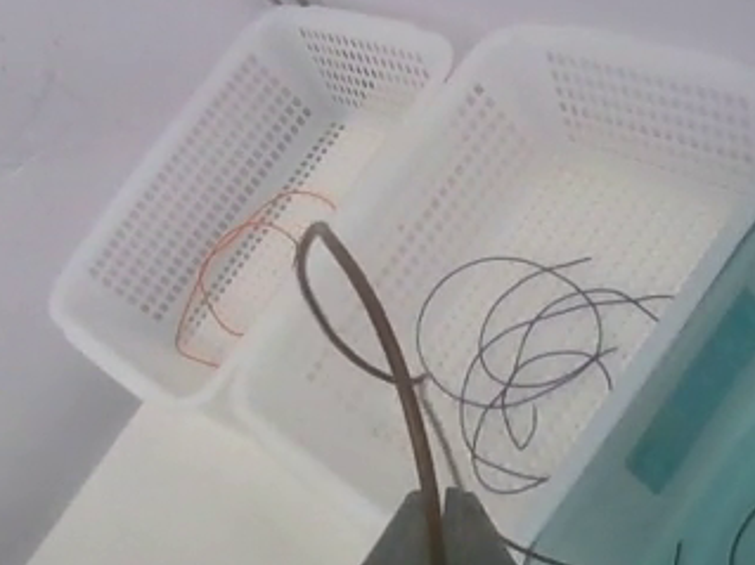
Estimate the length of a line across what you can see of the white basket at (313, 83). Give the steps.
Real size ≈ 35.2 cm
Edge pixels: (107, 370), (369, 16)
Apparent size = sqrt((369 - 107)^2 + (370 - 16)^2) = 440 px
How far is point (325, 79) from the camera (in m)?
0.857
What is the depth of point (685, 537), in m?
0.547
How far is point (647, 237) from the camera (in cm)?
64.4
